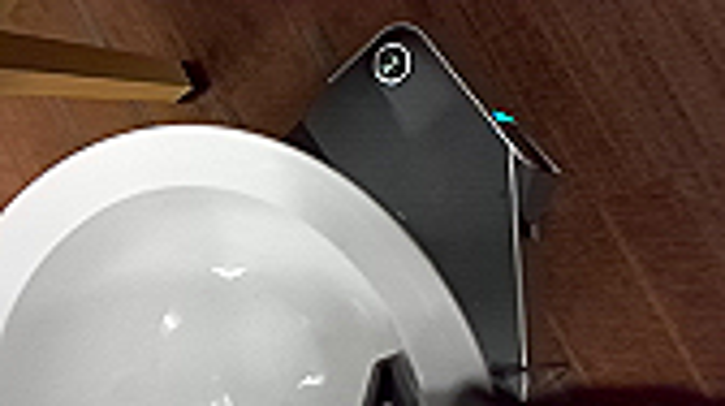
Estimate how far from the lens the surface at (679, 192) is. Tell me briefly.
That's 66.6 centimetres.
Do you think the surface at (541, 41) or the surface at (394, 183) is closer to the camera? Tell me briefly.
The surface at (394, 183) is closest.
Does the surface at (347, 235) lie beyond 8 centimetres of the camera? Return a boolean.
True
